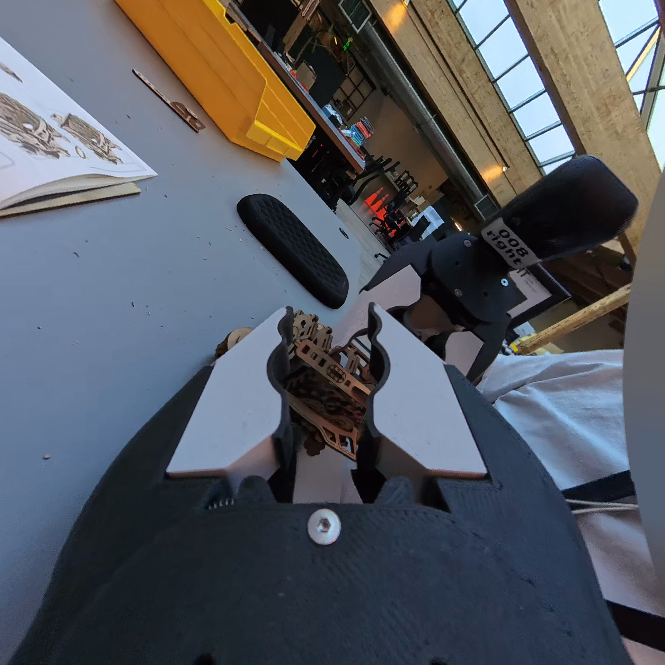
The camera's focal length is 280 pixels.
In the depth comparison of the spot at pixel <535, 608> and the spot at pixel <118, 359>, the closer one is the spot at pixel <535, 608>.
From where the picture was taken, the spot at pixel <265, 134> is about 46.3 centimeters away.
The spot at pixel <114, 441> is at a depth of 12.2 centimeters.
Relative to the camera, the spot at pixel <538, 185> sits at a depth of 14.6 centimeters.
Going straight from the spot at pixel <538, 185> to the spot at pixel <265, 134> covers 46.0 centimeters.
